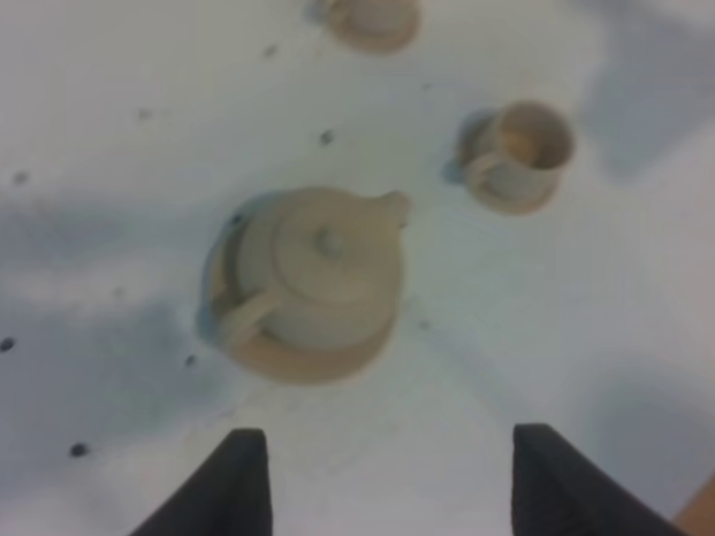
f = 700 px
distance from the spot at pixel x=352, y=84 to the brown teapot at x=320, y=267?
0.150 m.

how far the spot at pixel x=412, y=480 from the spot at pixel x=455, y=395
0.056 m.

